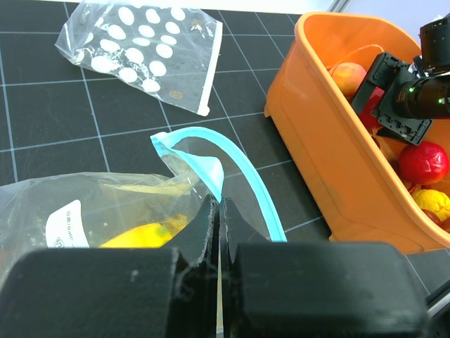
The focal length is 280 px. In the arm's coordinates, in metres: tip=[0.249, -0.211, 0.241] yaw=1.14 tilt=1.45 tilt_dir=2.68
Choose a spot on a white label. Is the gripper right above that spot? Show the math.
White label: pixel (65, 232)
Spot straight below the gripper: (219, 204)
Offset right in the picture ~ -0.118 m
Offset up in the picture ~ 0.044 m (measured in the arm's xy plane; from this camera angle, the point appears below the landing spot)
Picture right, in the arm's axes = (cos(yaw), sin(yaw)) = (cos(1.14), sin(1.14)) = (0.418, 0.909)
Picture up, in the arm's axes = (-sin(yaw), cos(yaw)) = (-0.909, 0.418)
Move = offset right * picture right + offset up * picture up = -0.118 * (0.418, 0.909) + 0.044 * (-0.909, 0.418) = (-0.089, -0.089) m
New position = tip + move = (0.249, -0.211) + (-0.089, -0.089) = (0.160, -0.300) m
Length of the move = sqrt((-0.089)**2 + (-0.089)**2) = 0.126 m
Lined up (within 0.02 m)? 0.126 >= 0.02, so no
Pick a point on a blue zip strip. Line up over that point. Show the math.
Blue zip strip: pixel (166, 140)
Spot straight below the gripper: (219, 204)
Offset right in the picture ~ -0.031 m
Offset up in the picture ~ 0.065 m
Picture right, in the arm's axes = (cos(yaw), sin(yaw)) = (cos(1.14), sin(1.14)) = (0.418, 0.909)
Picture up, in the arm's axes = (-sin(yaw), cos(yaw)) = (-0.909, 0.418)
Move = offset right * picture right + offset up * picture up = -0.031 * (0.418, 0.909) + 0.065 * (-0.909, 0.418) = (-0.072, -0.001) m
New position = tip + move = (0.249, -0.211) + (-0.072, -0.001) = (0.177, -0.212) m
Length of the move = sqrt((-0.072)**2 + (-0.001)**2) = 0.072 m
Lined up to begin with (within 0.02 m)? 0.072 >= 0.02, so no
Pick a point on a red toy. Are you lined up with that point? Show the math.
Red toy: pixel (422, 162)
Spot straight below the gripper: (219, 204)
Offset right in the picture ~ 0.388 m
Offset up in the picture ~ 0.188 m
Picture right, in the arm's axes = (cos(yaw), sin(yaw)) = (cos(1.14), sin(1.14)) = (0.418, 0.909)
Picture up, in the arm's axes = (-sin(yaw), cos(yaw)) = (-0.909, 0.418)
Move = offset right * picture right + offset up * picture up = 0.388 * (0.418, 0.909) + 0.188 * (-0.909, 0.418) = (-0.009, 0.431) m
New position = tip + move = (0.249, -0.211) + (-0.009, 0.431) = (0.240, 0.220) m
Length of the move = sqrt((-0.009)**2 + 0.431**2) = 0.431 m
Lined up (within 0.02 m)? 0.431 >= 0.02, so no
